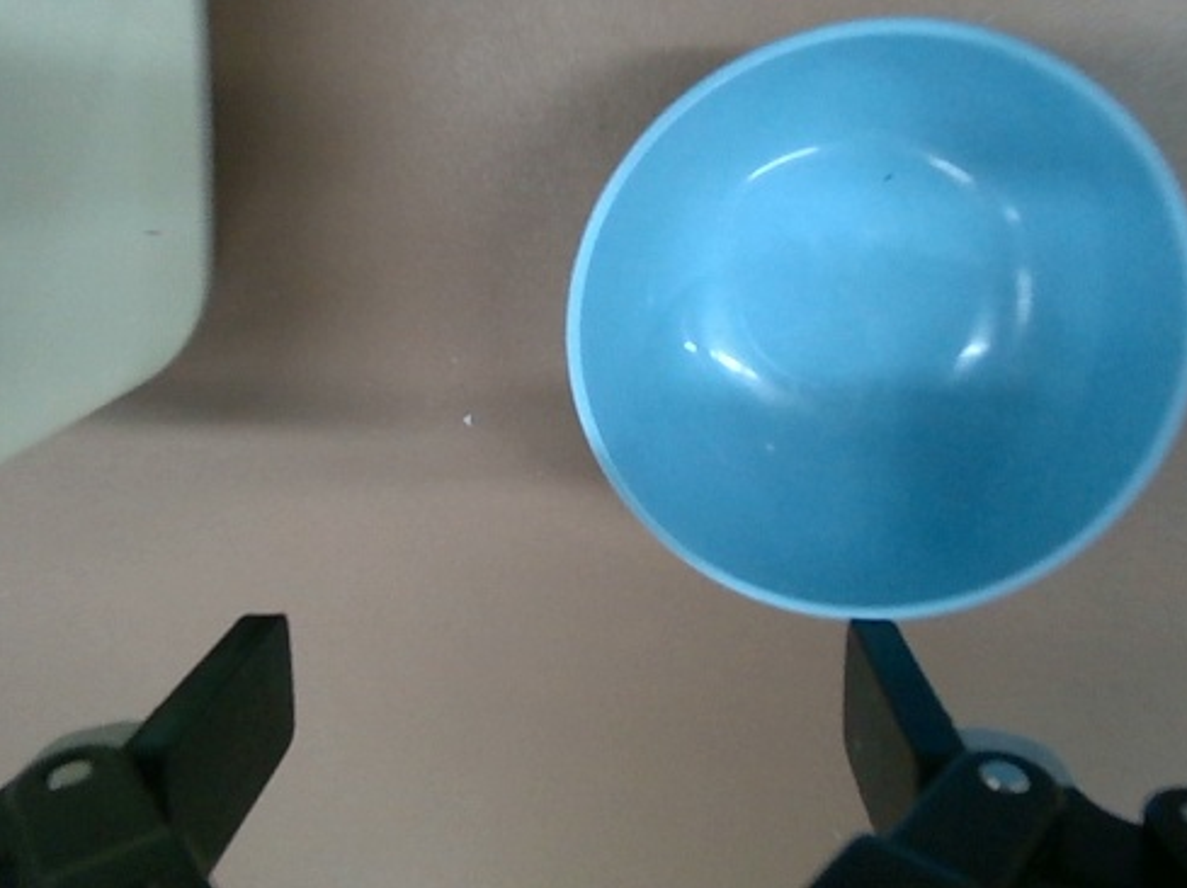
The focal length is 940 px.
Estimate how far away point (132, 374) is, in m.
0.23
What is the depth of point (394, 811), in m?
0.31
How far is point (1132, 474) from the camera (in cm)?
20.5
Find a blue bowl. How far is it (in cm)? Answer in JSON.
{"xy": [887, 326], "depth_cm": 24.2}
